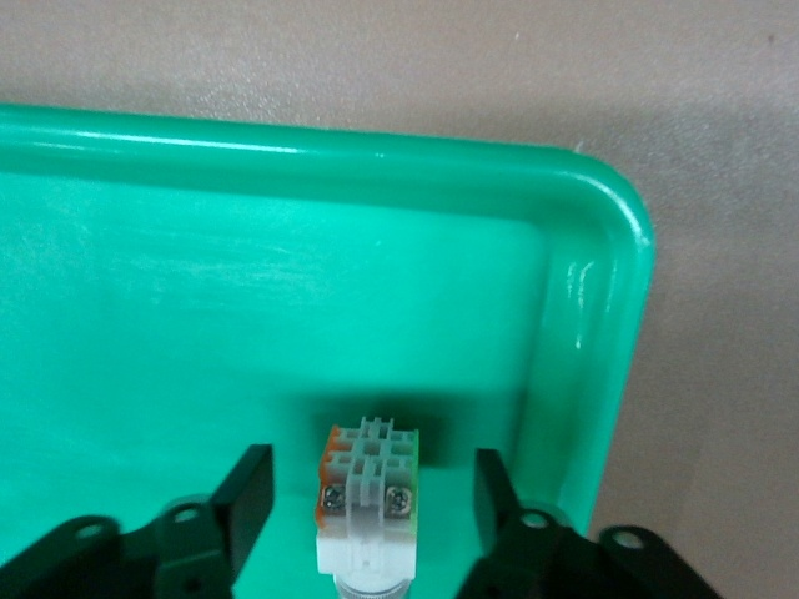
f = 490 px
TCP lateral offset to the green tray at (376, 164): right 0.4 centimetres
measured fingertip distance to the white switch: 2.9 centimetres
